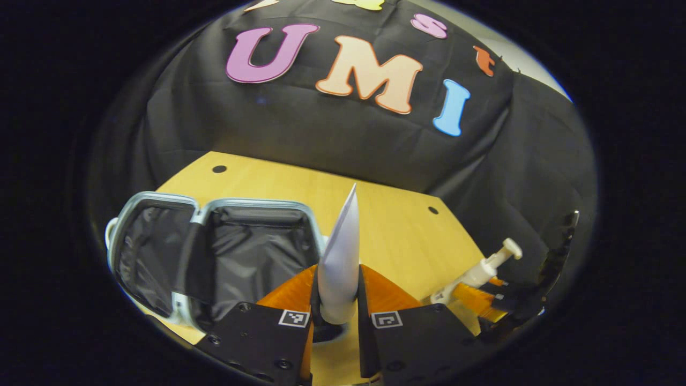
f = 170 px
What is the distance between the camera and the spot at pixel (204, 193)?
Around 371 millimetres.
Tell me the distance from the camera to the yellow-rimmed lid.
Not in frame.
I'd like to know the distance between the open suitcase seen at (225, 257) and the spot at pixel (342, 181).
Around 504 millimetres.
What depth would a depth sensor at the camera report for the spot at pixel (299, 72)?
Around 389 millimetres.
